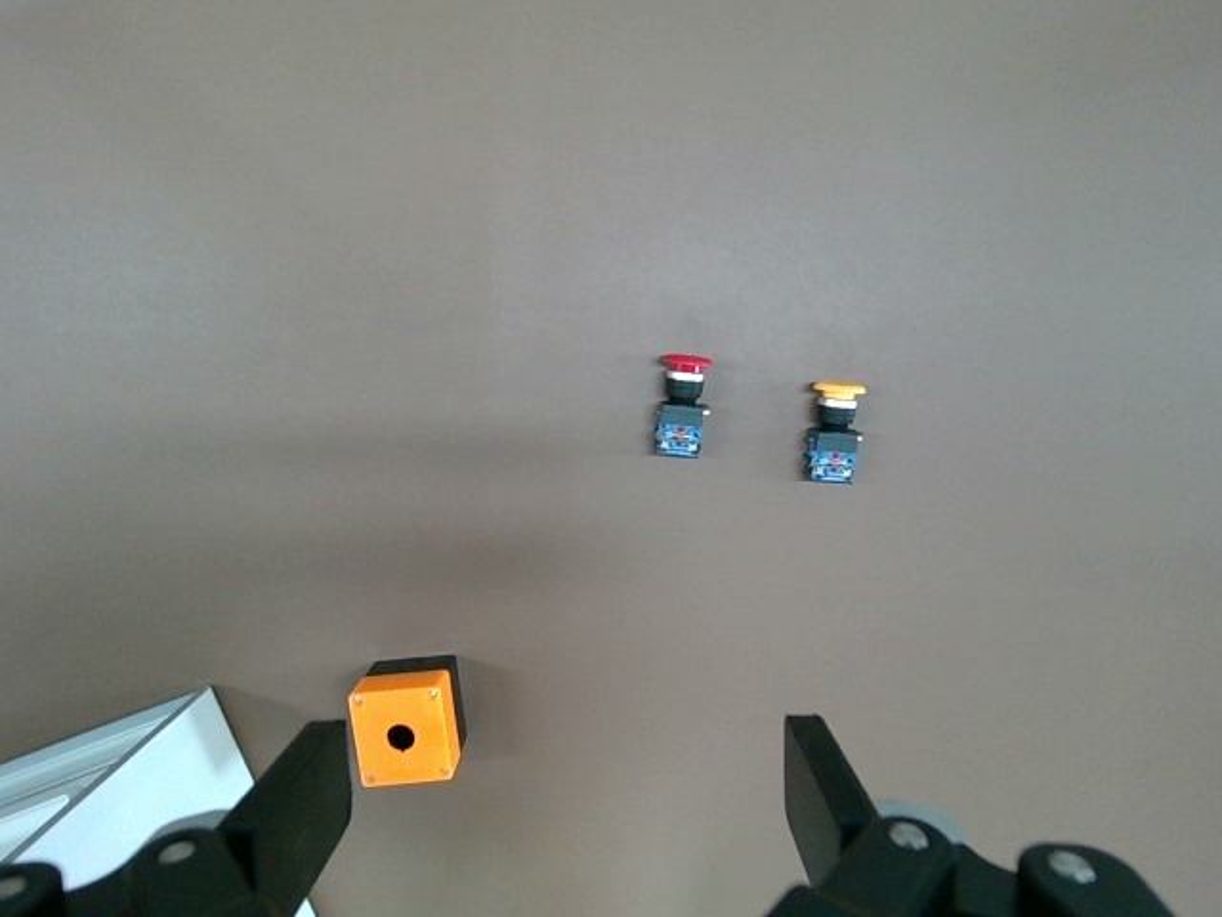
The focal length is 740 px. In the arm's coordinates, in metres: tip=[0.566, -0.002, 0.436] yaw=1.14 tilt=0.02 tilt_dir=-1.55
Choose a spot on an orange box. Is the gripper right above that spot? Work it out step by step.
Orange box: pixel (405, 707)
Going straight down, the gripper lands at: (607, 467)
Error right in the image ≈ -0.156 m
Error up in the image ≈ -0.175 m
Image right, in the arm's axes = (cos(yaw), sin(yaw)) = (cos(1.14), sin(1.14)) = (0.418, 0.909)
Image up, in the arm's axes = (-sin(yaw), cos(yaw)) = (-0.909, 0.418)
Move = error right × image right + error up × image up = -0.156 × (0.418, 0.909) + (-0.175) × (-0.909, 0.418) = (0.094, -0.215) m
Target = tip + move = (0.566, -0.002) + (0.094, -0.215) = (0.660, -0.217) m
Length of the move = √(0.094² + (-0.215)²) = 0.235 m
Lined up (within 0.02 m)? 0.235 ≥ 0.02, so no
